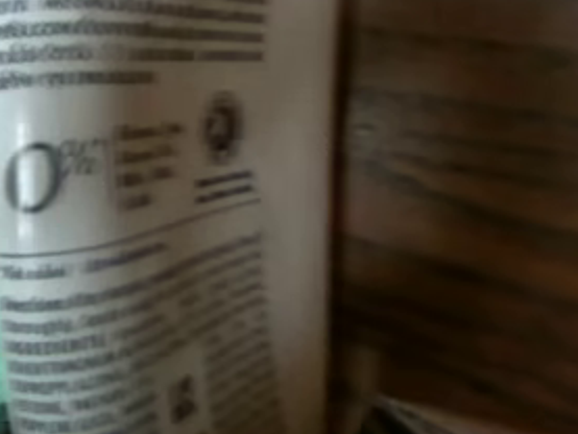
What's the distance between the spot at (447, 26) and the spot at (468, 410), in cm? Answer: 5.7
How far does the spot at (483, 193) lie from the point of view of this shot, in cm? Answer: 10.1
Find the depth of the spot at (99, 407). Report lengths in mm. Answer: 66
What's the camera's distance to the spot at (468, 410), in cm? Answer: 10.9
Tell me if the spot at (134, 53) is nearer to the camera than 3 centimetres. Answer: Nope
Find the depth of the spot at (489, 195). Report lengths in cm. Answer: 10.1
